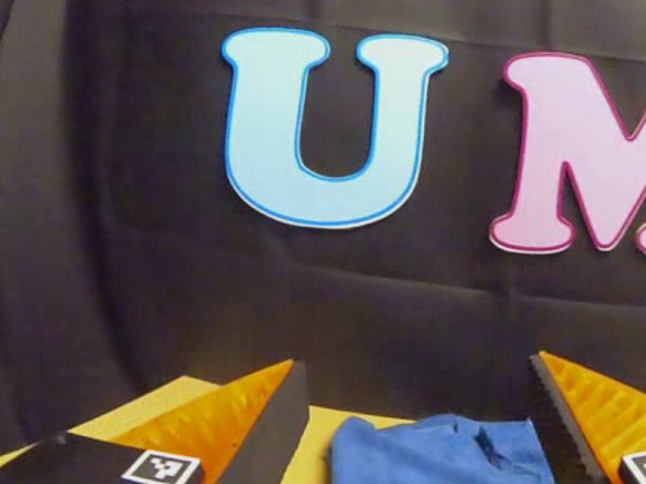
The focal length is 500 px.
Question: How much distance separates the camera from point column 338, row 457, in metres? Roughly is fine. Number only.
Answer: 0.49

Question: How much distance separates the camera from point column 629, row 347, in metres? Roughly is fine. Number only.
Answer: 0.55

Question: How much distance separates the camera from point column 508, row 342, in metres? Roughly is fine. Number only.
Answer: 0.60

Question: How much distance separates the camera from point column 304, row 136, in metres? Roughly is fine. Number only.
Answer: 0.65

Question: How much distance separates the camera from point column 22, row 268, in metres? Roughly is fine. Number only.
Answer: 0.71

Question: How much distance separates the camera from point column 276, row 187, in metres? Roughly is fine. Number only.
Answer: 0.66

